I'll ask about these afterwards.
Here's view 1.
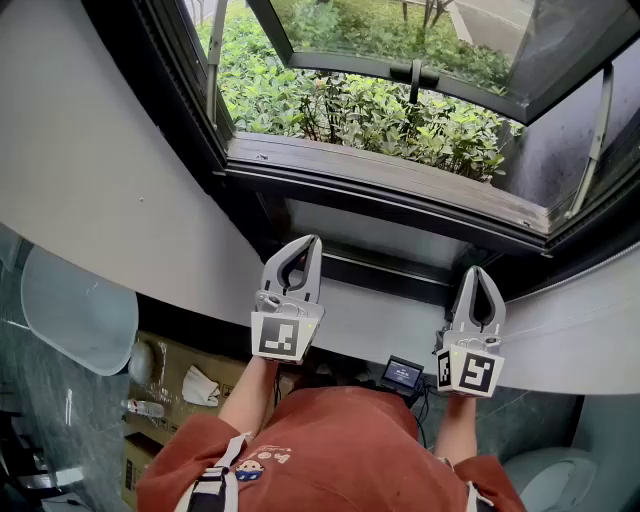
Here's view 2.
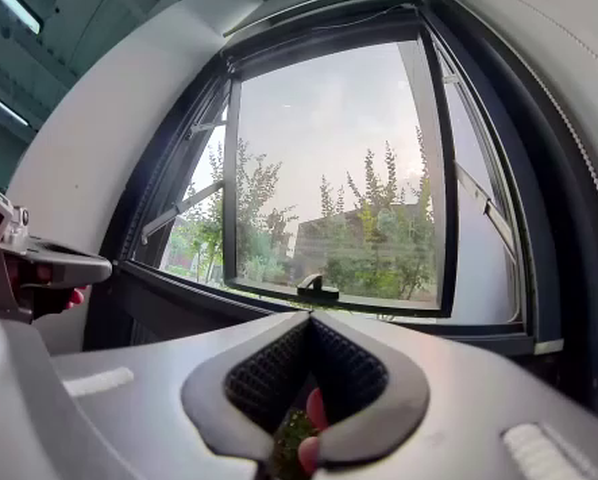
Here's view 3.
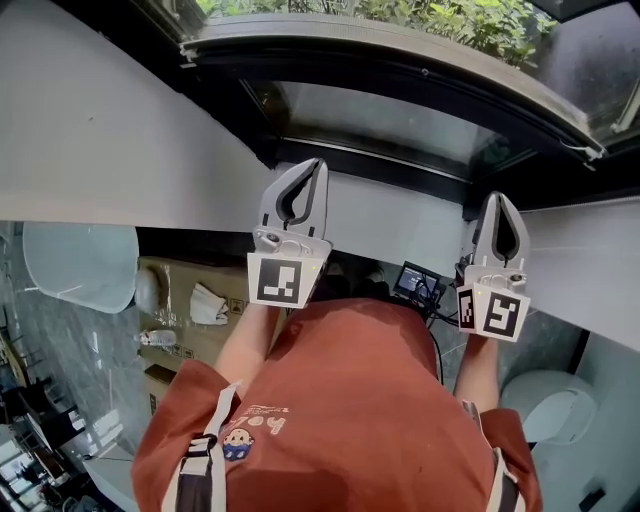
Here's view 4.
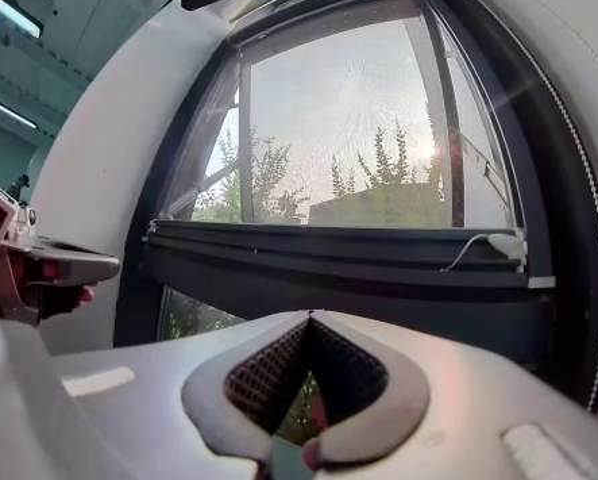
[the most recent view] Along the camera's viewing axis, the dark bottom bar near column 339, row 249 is 226 mm out.
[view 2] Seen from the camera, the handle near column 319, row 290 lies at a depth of 569 mm.
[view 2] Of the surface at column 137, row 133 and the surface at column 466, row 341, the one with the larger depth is the surface at column 137, row 133.
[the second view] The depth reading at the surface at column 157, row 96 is 420 mm.
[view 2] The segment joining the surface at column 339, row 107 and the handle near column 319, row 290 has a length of 522 mm.
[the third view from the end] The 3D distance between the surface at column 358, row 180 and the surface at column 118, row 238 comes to 605 mm.
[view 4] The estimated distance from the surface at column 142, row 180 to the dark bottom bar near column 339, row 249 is 510 mm.
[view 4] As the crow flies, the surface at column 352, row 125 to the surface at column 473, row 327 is 551 mm.
